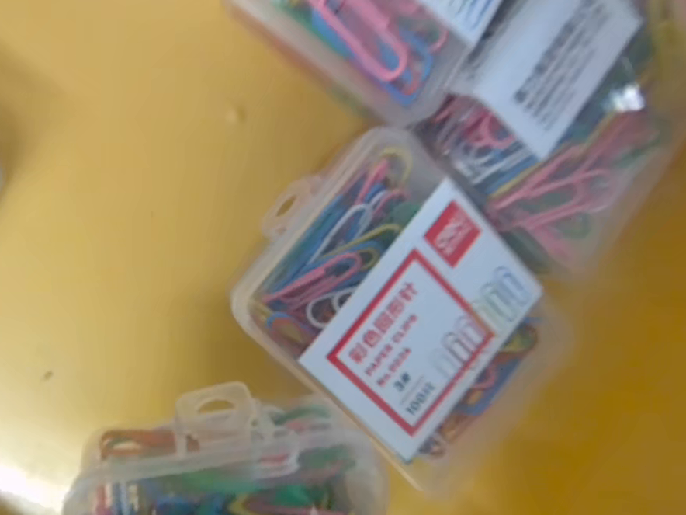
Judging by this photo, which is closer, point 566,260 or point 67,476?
point 67,476

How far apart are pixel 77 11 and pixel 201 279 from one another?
0.204 ft

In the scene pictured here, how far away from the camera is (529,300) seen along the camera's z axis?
0.129 m

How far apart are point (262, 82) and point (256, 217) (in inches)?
1.17

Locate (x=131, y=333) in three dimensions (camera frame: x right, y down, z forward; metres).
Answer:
(-0.051, 0.017, 0.117)

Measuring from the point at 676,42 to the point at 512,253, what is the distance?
2.32 inches

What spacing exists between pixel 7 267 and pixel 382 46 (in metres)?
0.093

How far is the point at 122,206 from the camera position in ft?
0.370

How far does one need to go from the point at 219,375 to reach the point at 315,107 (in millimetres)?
66

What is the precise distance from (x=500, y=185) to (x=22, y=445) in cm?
12.3

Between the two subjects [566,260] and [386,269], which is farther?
[566,260]

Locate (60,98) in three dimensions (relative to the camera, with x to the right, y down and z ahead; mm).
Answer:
(-62, -33, 105)

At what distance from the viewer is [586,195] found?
0.134m

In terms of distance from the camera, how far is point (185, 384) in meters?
0.124

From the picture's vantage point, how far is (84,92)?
0.350ft

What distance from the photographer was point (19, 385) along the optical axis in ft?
0.356

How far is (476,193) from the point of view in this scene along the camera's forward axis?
0.124 meters

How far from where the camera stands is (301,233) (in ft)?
0.361

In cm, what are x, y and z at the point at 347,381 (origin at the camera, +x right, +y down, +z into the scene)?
(0.0, 2.4, 11.2)

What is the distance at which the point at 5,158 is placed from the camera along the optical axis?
102mm
